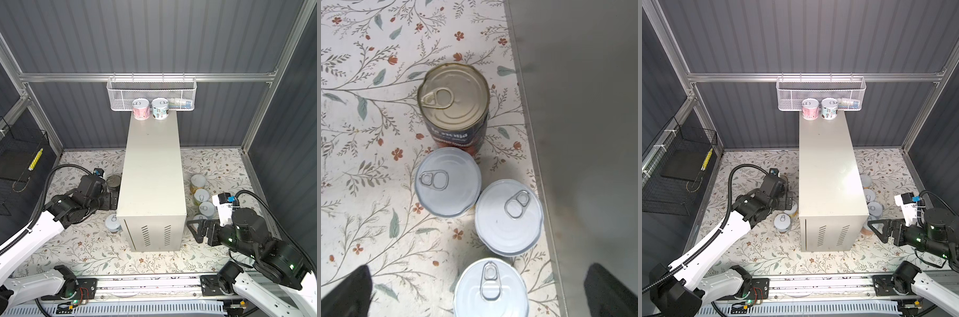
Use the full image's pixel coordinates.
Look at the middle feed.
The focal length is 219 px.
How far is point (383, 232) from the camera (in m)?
0.29
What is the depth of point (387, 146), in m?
0.32
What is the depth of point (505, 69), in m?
0.36
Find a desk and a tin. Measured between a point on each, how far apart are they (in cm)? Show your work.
Desk: at (329, 171), depth: about 30.7 cm
Tin: at (490, 301), depth: about 21.5 cm
Offset in the image plane: about 24.8 cm
Depth offset = 30.7 - 21.5 = 9.2 cm
Straight-line distance = sqrt(offset in the image plane^2 + depth offset^2) = sqrt(24.8^2 + 9.2^2) = 26.5 cm
